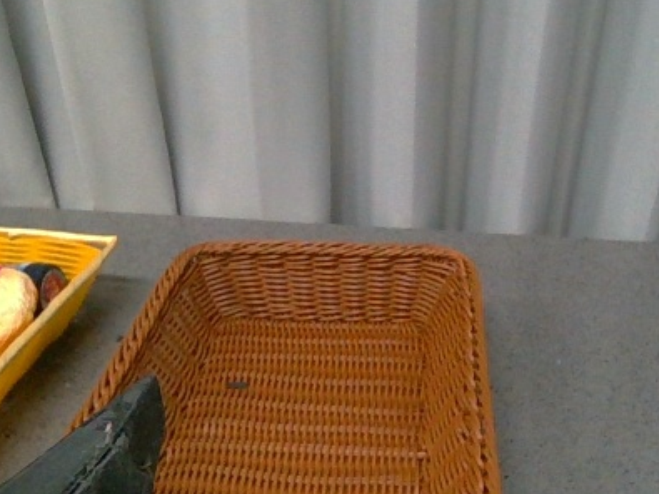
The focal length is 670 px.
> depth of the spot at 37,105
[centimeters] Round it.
72 centimeters or so.
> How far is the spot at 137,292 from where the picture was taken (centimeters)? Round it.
Depth: 62 centimeters.
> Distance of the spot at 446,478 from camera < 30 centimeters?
no
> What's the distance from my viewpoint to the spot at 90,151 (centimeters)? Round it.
Estimated at 71 centimeters.
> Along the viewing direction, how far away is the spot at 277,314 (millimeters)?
Looks like 557 millimeters.
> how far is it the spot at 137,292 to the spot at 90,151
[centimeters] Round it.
Just about 19 centimeters.
